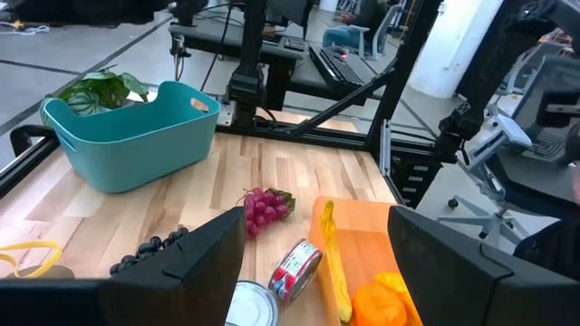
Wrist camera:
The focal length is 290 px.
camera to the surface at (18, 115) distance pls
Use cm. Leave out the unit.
213.1

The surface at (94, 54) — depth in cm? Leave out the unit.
328.2

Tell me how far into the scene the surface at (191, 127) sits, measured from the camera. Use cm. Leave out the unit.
54.8

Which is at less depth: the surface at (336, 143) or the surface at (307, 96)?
surface at (336, 143)

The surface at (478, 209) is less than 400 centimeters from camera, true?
Yes

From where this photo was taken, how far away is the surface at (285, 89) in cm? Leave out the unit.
105.8

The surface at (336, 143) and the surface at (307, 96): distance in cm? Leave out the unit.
35.3

